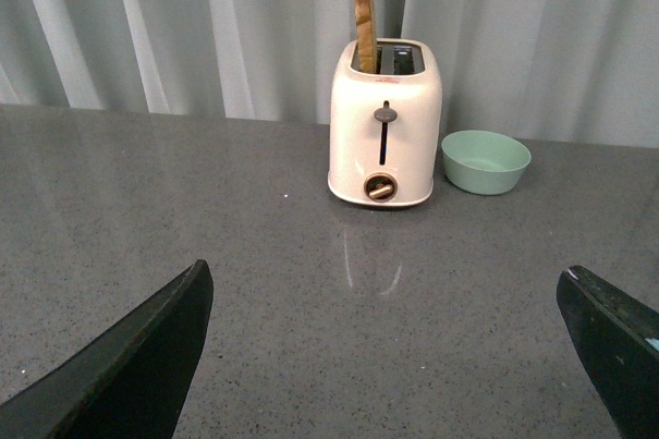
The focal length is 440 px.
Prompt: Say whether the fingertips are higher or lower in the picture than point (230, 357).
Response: higher

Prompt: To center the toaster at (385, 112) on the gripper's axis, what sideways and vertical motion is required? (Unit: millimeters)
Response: 36 millimeters right and 91 millimeters down

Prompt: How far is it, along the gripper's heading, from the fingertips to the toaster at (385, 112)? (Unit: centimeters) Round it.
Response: 36 centimeters

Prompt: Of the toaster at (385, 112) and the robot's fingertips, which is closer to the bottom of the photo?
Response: the robot's fingertips

